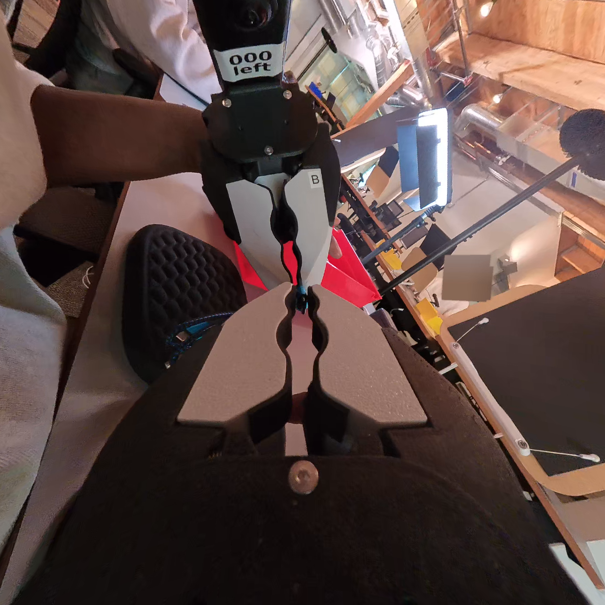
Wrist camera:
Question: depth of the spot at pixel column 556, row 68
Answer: approximately 2.91 m

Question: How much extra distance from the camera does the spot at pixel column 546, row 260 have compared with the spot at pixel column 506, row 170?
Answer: approximately 1.15 m

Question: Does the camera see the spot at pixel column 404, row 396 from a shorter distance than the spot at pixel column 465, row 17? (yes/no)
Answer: yes

